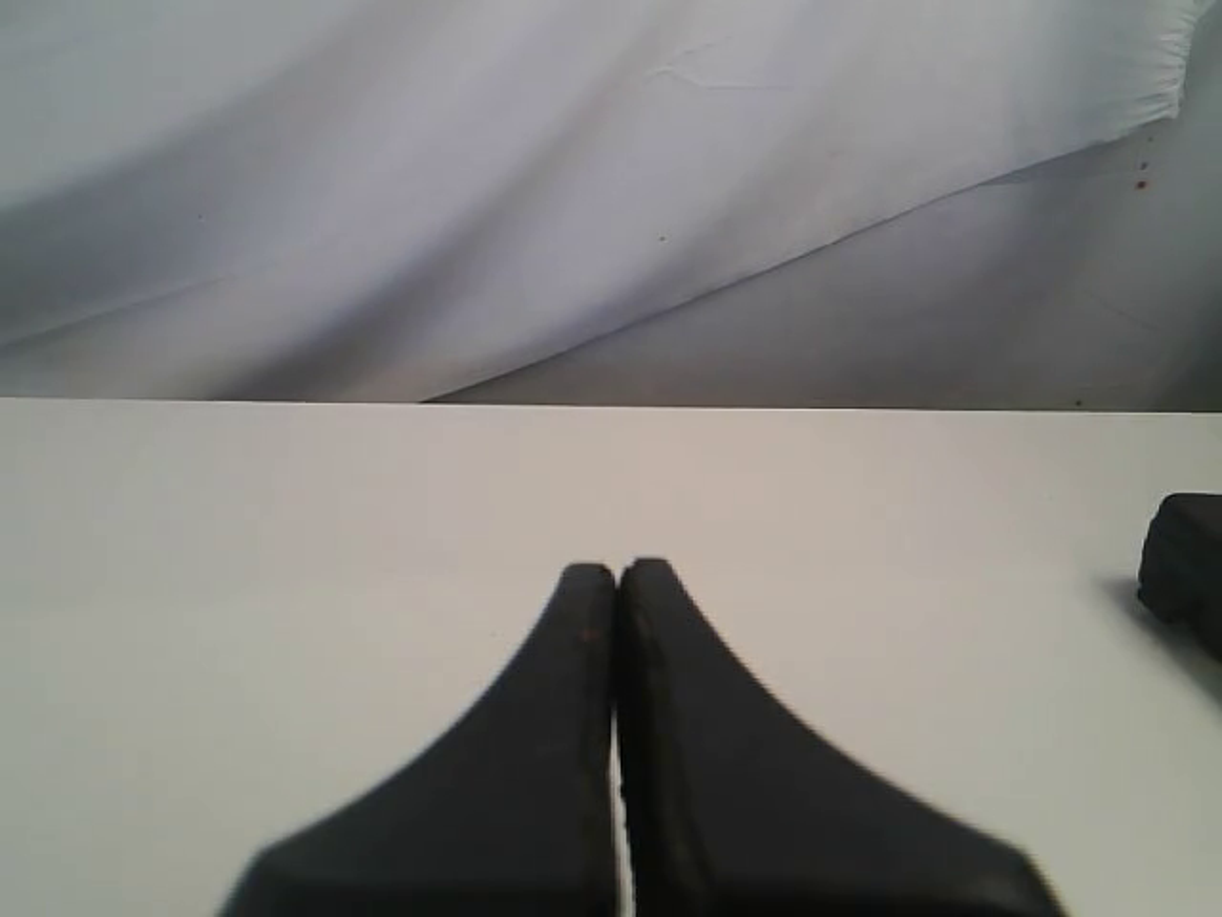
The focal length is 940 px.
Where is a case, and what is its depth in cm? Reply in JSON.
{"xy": [1188, 562], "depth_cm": 45.8}
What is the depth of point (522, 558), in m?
0.51
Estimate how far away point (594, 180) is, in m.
0.86
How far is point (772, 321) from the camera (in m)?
0.96
